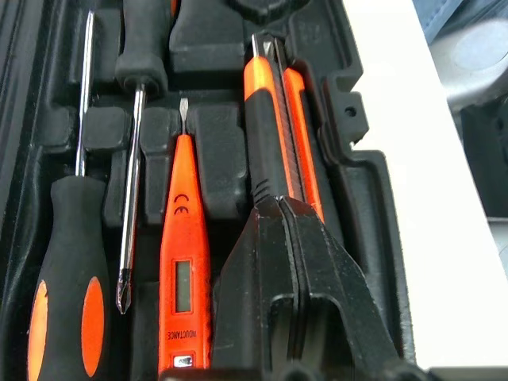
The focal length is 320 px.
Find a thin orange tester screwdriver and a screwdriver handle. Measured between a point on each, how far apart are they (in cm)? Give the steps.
Thin orange tester screwdriver: pixel (184, 297), depth ≈ 10.3 cm
Screwdriver handle: pixel (69, 321), depth ≈ 9.9 cm
Gap across the image ≈ 3.6 cm
Depth gap = 10.3 - 9.9 = 0.4 cm
Total distance = √(gap across the image² + depth gap²) = √(3.6² + 0.4²) = 3.6 cm
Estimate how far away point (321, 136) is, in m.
0.13
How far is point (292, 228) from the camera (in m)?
0.07
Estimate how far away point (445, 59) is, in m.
0.34
